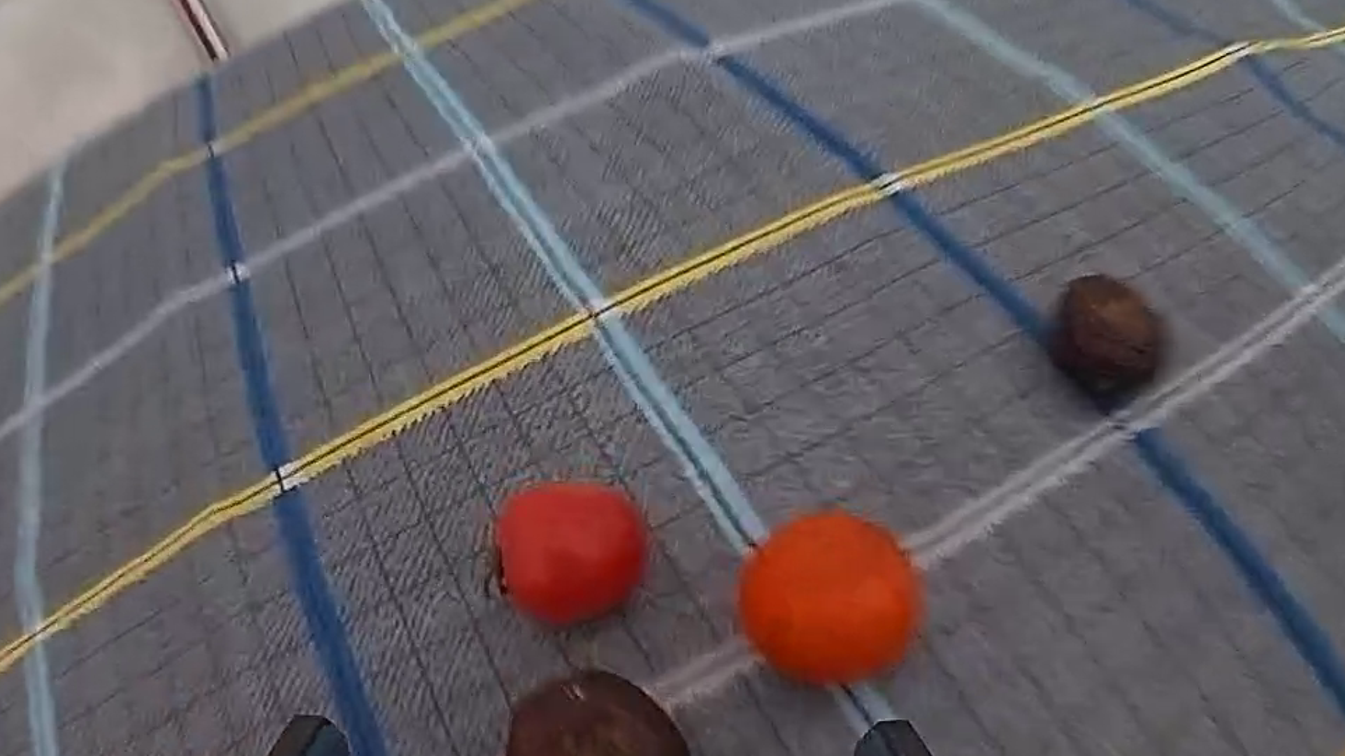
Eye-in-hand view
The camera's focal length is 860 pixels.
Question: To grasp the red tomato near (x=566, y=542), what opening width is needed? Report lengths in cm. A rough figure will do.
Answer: 3 centimeters

